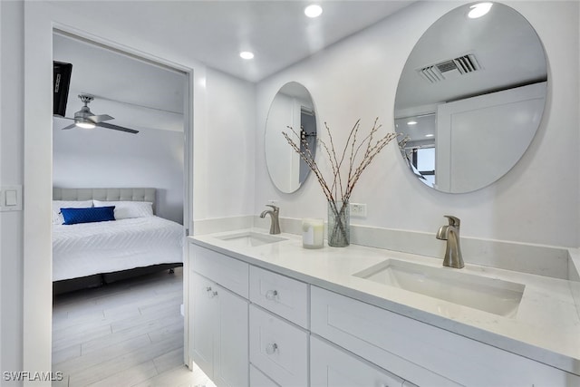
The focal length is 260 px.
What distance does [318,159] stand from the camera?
182 cm

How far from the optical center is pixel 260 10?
1.39 metres

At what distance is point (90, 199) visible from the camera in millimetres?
4703

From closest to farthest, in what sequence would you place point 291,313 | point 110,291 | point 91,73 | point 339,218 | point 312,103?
point 291,313
point 339,218
point 312,103
point 91,73
point 110,291

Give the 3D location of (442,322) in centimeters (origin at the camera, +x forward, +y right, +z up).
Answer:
(70, 41, -34)

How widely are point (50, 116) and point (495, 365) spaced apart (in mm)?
2048

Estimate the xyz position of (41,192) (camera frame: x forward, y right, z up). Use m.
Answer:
(1.33, -1.26, 0.00)

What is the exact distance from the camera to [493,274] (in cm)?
104

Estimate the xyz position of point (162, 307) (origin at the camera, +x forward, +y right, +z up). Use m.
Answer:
(2.75, -1.34, -1.20)

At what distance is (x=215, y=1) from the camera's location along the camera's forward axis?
133 centimetres

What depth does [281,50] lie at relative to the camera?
1775mm

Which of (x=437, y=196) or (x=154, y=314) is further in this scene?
(x=154, y=314)

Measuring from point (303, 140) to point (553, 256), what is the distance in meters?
1.42

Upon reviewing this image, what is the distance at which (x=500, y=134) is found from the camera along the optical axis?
1.12m

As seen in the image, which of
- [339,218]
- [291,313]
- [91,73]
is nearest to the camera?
[291,313]

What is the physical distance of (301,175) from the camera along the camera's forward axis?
1.92m

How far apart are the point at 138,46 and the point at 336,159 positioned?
4.74 ft

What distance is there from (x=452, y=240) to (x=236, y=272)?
1.05 m

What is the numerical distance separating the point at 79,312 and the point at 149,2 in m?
2.89

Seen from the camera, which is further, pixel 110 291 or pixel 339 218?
pixel 110 291

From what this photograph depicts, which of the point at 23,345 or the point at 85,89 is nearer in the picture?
the point at 23,345

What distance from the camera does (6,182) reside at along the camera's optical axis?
1.25 m

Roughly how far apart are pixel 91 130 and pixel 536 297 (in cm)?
608
